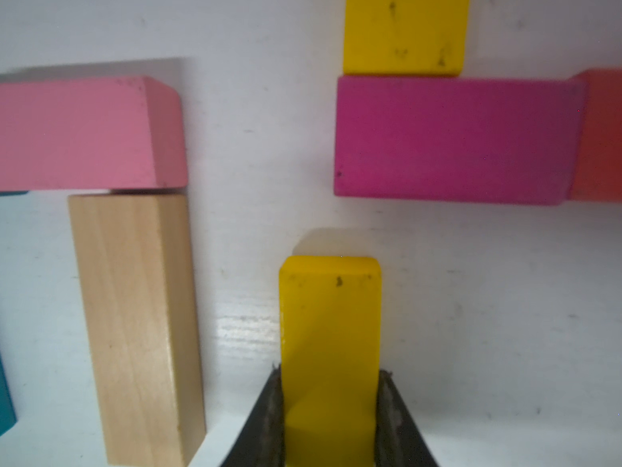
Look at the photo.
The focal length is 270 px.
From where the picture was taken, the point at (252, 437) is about 6.9 centimetres away.
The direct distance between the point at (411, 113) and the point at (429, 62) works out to 1.2 centimetres.
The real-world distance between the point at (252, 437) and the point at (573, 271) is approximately 10.4 centimetres.
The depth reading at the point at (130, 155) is 7.9 centimetres.
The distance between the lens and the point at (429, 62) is 6.4 centimetres.
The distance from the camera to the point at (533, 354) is 8.5 centimetres.
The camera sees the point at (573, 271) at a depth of 7.9 centimetres.
